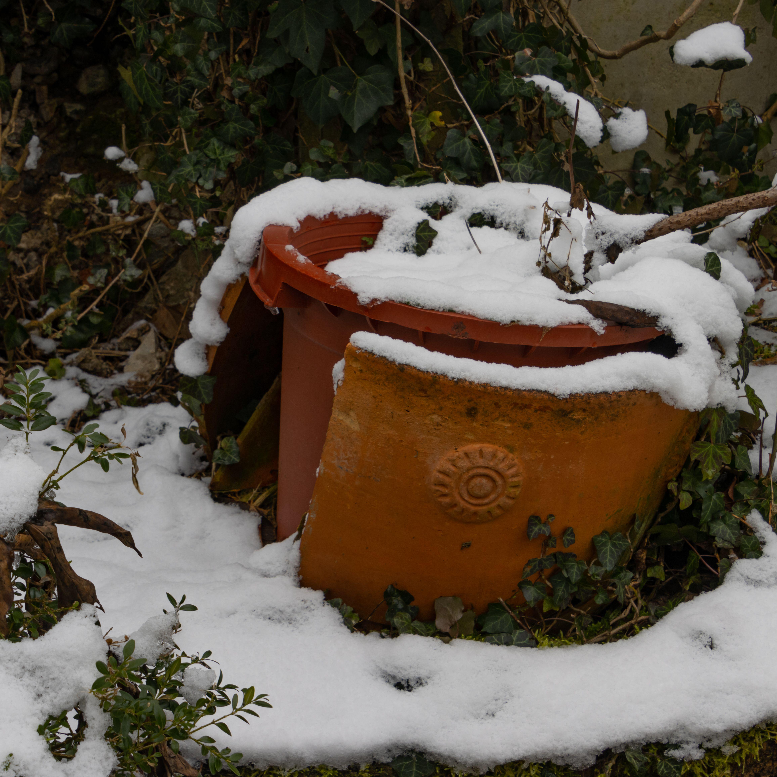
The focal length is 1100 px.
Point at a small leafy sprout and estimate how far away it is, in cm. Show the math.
Pixel: (94, 453)
Endpoints: (44, 478), (138, 453)
Size in the image = sqrt((138 - 44)^2 + (478 - 453)^2) = 97 px
Real size: about 7.6 cm
Depth = focal length * real size / size in the image = 1100 * 7.6 / 97 = 86.2 cm
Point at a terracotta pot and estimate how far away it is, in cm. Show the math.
Pixel: (344, 316)
Endpoints: (221, 347), (658, 333)
Size in the image = sqrt((658 - 221)^2 + (347 - 333)^2) = 437 px
Real size: about 40.1 cm
Depth = focal length * real size / size in the image = 1100 * 40.1 / 437 = 100.9 cm
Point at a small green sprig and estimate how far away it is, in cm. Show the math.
Pixel: (27, 404)
Endpoints: (27, 372), (28, 440)
Size in the image = sqrt((28 - 27)^2 + (440 - 372)^2) = 68 px
Real size: about 5.2 cm
Depth = focal length * real size / size in the image = 1100 * 5.2 / 68 = 84.1 cm
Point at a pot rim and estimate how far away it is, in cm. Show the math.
Pixel: (326, 287)
Endpoints: (260, 255), (651, 339)
Size in the image = sqrt((651 - 260)^2 + (339 - 255)^2) = 400 px
Real size: about 35.0 cm
Depth = focal length * real size / size in the image = 1100 * 35.0 / 400 = 96.2 cm
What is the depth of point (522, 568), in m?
0.98
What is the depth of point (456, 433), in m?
0.92
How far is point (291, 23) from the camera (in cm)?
123.2
